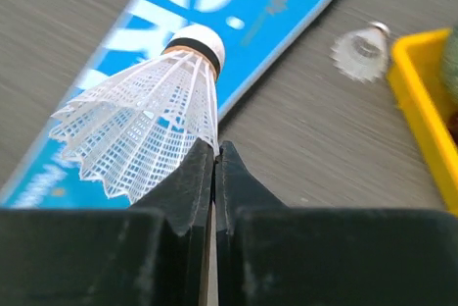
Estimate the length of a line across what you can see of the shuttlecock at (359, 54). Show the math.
Actual size ≈ 6.1 cm
Edge pixels: (359, 79), (361, 30)
Size in the image = √((361 − 359)² + (79 − 30)²) = 49 px
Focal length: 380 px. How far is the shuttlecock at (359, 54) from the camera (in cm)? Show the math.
Depth = focal length × actual size ÷ size in the image = 380 × 6.1 ÷ 49 = 47.3 cm
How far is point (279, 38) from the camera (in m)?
0.470
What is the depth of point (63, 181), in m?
0.390
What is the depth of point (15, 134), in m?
0.432
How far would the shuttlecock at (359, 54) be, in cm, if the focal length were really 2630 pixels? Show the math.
Depth = focal length × actual size ÷ size in the image = 2630 × 6.1 ÷ 49 = 327.4 cm
